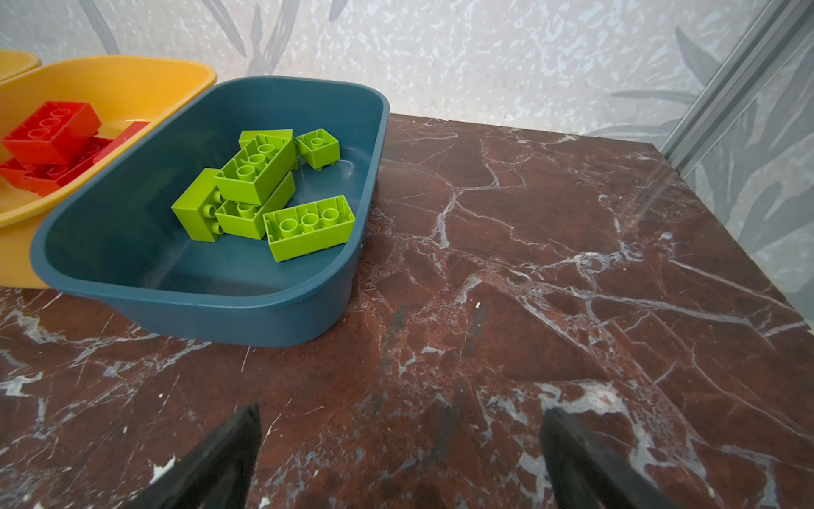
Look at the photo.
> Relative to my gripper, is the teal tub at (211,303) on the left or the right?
left
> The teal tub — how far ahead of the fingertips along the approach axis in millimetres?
39
